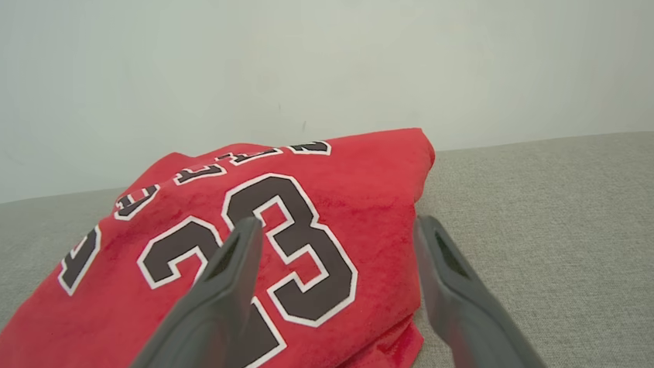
Prompt: Would you say the point at (340, 279) is behind the point at (191, 1), depth-wise, from the camera's view? (yes/no)
Response: no

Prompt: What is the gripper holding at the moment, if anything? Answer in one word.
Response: Nothing

Prompt: What distance separates the jersey at (358, 182) from the camera? Answer in a sentence.
Response: From the viewpoint of this photo, the jersey at (358, 182) is 21.2 cm away.

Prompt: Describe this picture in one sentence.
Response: A red jersey with black, white-edged numbers and letters lies crumpled on a grey fabric surface in front of a pale wall, with two dark gripper fingers in the foreground.

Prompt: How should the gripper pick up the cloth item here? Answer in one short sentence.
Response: Pinch a raised fold or edge of the fabric and lift it slowly so it doesn't slip or snag.

Prompt: If you measured from the camera, how much farther would the point at (381, 42) be than the point at (402, 352)? Answer in a sentence.
Response: Subtracting the depth of the point at (402, 352) from that of the point at (381, 42) gives 38.6 cm.

Prompt: What distance is there between the point at (408, 17) and the jersey at (358, 182)? Answer in a sentence.
Response: Taking depth into account, the point at (408, 17) and the jersey at (358, 182) are 43.5 cm apart.

